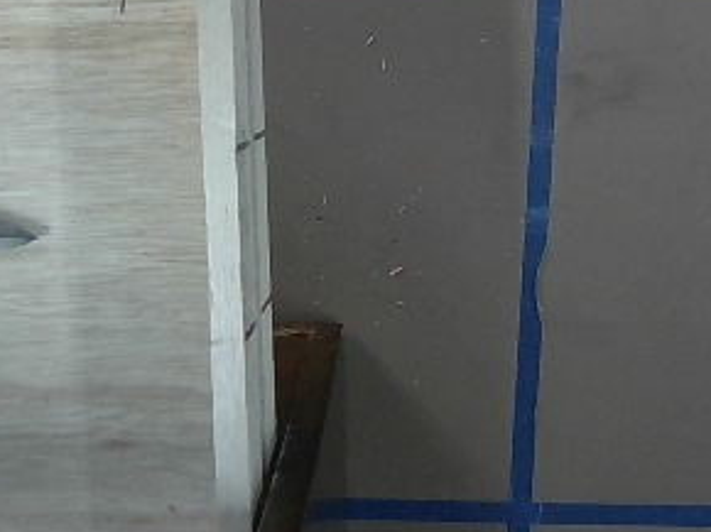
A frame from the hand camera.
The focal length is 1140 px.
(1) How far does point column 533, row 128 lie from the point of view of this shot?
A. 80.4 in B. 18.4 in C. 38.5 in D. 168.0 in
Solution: B. 18.4 in
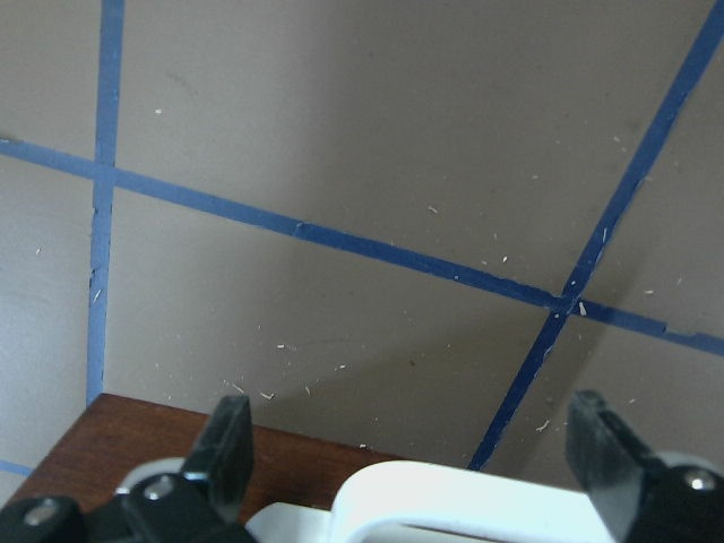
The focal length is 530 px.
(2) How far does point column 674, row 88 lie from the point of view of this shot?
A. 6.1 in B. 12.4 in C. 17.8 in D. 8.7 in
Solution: D. 8.7 in
